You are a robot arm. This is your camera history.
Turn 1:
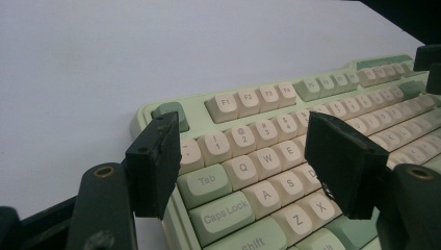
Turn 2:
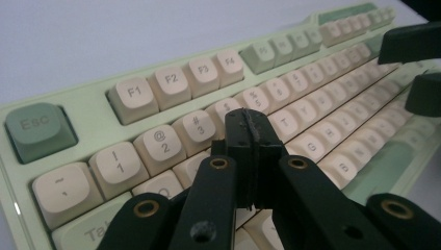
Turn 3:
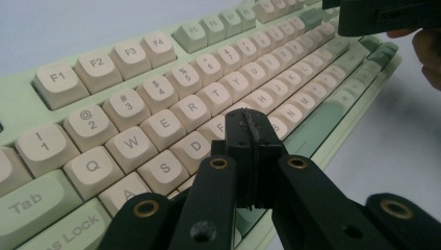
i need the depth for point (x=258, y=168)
8.0 cm

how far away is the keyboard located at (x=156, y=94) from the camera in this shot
11.9 cm

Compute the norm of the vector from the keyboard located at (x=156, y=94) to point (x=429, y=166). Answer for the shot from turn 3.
24.3 cm

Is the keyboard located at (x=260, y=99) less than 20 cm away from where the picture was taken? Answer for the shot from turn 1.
yes

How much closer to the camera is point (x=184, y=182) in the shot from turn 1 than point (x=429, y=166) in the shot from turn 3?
8.4 cm

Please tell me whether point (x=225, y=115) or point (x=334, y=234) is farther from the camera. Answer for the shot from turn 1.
point (x=225, y=115)

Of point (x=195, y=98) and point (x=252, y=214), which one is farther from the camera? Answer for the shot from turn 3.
point (x=195, y=98)

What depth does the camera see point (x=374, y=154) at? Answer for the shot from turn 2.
14.0 cm

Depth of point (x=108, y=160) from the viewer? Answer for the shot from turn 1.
14.9 cm

